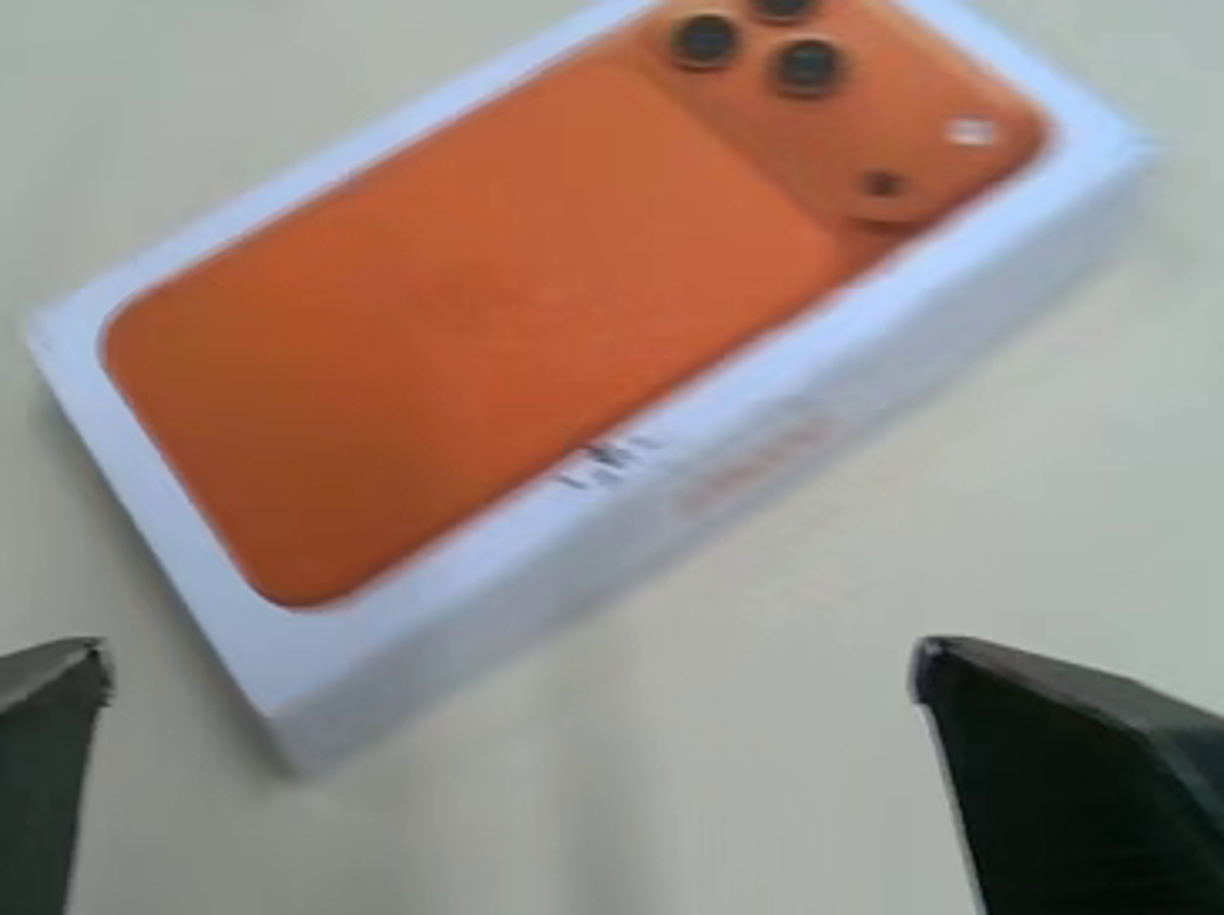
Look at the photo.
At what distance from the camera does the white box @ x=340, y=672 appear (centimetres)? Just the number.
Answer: 18.0
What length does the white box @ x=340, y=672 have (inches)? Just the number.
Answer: 6.4
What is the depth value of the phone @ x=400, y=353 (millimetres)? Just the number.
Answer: 205
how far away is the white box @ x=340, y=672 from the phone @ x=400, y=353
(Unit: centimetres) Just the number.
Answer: 5.4
